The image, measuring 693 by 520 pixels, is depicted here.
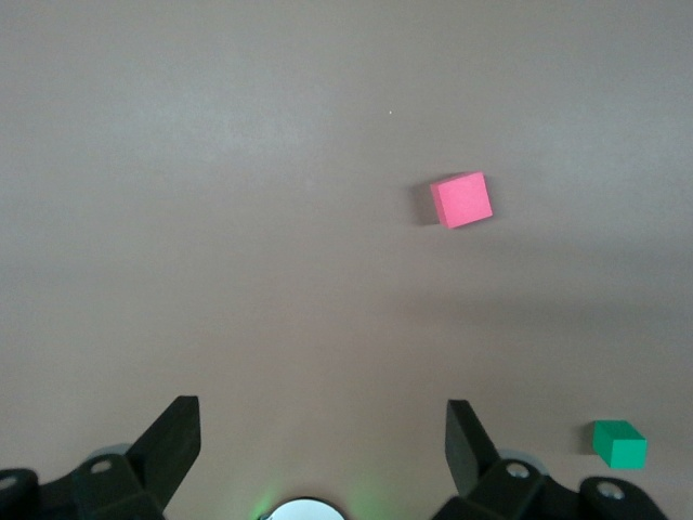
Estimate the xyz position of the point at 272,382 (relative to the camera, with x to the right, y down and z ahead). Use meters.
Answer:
(-0.124, 0.190, 0.673)

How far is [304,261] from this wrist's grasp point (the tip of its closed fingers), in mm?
473

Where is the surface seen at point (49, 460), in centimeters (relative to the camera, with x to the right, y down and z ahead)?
(-51.7, 33.8, 71.6)

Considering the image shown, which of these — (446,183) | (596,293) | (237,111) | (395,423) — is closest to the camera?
(446,183)

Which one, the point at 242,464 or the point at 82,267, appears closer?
the point at 82,267

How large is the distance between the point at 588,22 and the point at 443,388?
0.554 meters

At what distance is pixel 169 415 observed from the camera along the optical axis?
133mm

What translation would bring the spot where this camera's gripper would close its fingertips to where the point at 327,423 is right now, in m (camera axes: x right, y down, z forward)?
(-0.026, 0.197, 0.520)

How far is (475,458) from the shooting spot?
11.5 cm

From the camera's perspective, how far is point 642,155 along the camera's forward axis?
0.581m

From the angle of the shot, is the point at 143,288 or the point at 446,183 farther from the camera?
the point at 143,288

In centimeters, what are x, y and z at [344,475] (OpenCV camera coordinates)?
(-0.8, 35.4, 70.4)

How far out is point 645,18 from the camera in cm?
54.6

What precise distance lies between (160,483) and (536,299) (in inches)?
23.96

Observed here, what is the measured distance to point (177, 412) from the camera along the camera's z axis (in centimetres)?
13.5

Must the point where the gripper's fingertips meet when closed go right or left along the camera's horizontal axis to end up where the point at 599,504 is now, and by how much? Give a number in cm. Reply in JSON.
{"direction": "right", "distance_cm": 6.5}

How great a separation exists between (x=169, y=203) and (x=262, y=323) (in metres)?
0.227

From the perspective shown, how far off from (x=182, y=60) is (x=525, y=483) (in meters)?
0.642

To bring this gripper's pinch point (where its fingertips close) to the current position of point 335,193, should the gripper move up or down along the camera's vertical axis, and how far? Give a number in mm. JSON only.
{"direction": "up", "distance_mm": 165}

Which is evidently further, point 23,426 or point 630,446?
point 23,426

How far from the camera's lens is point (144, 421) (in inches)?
27.36

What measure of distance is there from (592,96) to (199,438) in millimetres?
637

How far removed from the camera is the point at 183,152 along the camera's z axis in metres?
0.601

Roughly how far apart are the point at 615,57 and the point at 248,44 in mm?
494

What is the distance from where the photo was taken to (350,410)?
0.678 metres

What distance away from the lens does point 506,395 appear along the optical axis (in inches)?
26.13

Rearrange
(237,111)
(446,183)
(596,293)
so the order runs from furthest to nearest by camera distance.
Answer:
(596,293) → (237,111) → (446,183)
